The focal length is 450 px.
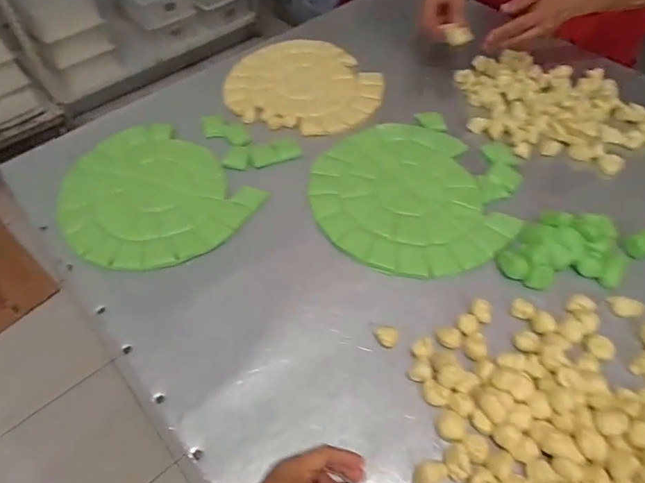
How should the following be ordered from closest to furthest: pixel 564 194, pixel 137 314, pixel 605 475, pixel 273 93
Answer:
pixel 605 475 < pixel 137 314 < pixel 564 194 < pixel 273 93

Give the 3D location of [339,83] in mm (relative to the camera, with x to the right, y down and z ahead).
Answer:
(34, -318, 910)

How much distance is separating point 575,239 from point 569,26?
808 mm

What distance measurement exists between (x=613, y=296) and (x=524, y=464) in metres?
0.277

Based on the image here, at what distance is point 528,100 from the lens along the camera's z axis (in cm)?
86.9

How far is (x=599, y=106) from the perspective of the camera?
0.857 metres

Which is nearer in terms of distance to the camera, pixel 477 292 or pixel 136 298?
pixel 136 298

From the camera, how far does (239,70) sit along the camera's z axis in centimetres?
90.8

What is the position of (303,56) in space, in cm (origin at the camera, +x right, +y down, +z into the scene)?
(-4.0, -39.0, 95.0)

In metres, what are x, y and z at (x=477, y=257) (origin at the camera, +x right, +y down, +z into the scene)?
(0.224, 0.024, 0.659)

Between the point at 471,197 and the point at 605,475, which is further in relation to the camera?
the point at 471,197

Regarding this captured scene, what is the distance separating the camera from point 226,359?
22.26 inches

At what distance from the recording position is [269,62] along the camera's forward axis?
0.924 metres

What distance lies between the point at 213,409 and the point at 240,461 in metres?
0.070

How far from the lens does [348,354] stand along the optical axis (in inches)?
22.99

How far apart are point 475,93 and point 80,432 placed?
4.328 ft

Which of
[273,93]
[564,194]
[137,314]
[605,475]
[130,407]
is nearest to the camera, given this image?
[605,475]

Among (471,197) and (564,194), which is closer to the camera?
(471,197)

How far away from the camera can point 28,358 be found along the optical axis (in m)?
1.514

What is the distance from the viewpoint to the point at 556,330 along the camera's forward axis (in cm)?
58.2

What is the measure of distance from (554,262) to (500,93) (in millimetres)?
394

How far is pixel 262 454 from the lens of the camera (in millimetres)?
494

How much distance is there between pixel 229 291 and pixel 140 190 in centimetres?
25.7
